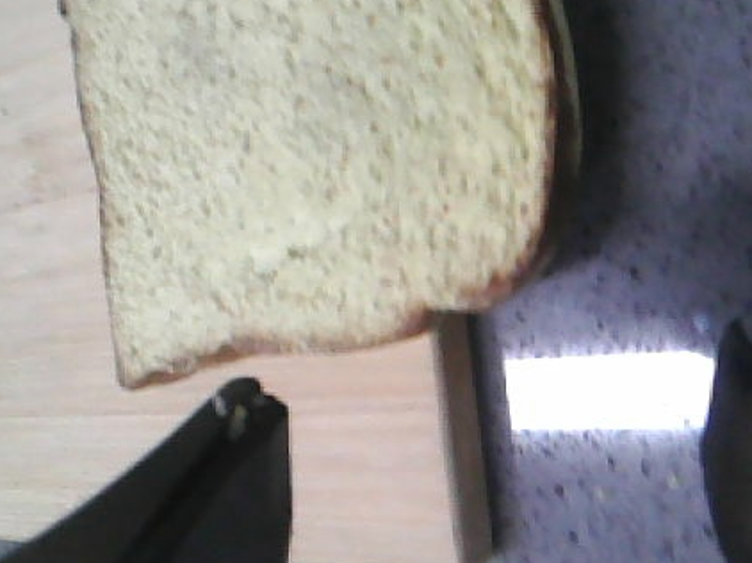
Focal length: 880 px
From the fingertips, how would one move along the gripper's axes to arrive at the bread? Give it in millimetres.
39 millimeters to the left; 21 millimeters up; 107 millimeters forward
